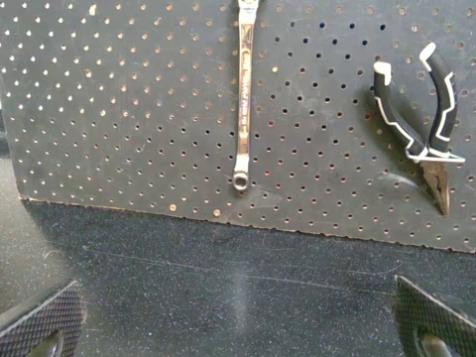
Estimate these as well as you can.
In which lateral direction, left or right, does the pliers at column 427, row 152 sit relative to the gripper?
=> right
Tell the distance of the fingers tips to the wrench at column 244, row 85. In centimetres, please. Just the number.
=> 24.5
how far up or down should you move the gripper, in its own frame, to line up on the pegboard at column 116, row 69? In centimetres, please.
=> up by 2.7
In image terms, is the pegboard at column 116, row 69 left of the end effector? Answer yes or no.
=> Yes.
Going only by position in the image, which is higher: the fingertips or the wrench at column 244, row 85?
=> The wrench at column 244, row 85.
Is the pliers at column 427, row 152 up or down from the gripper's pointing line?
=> down
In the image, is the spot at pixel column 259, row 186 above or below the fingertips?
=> Above.
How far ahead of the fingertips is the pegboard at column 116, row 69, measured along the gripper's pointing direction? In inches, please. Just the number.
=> 10.7
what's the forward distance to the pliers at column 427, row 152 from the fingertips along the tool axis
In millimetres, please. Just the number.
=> 212
